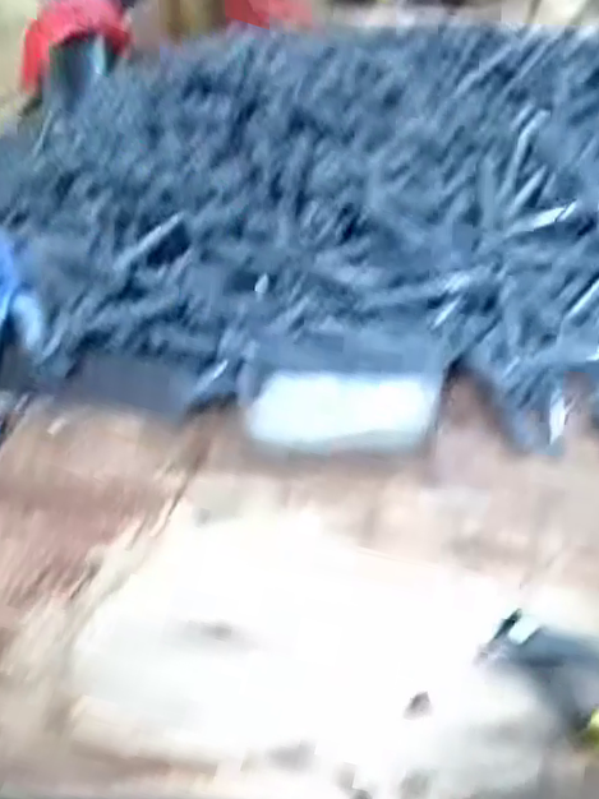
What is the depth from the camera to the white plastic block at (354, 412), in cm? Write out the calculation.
Edges: (243, 411), (436, 414)
Real span parallel to the image plane ≈ 12.1 cm
Apparent span = √((436 − 243)² + (414 − 411)²) = 193 px
Focal length ≈ 800 px
Distance = focal length × real span / apparent span = 800 × 12.1 / 193 = 50.2 cm
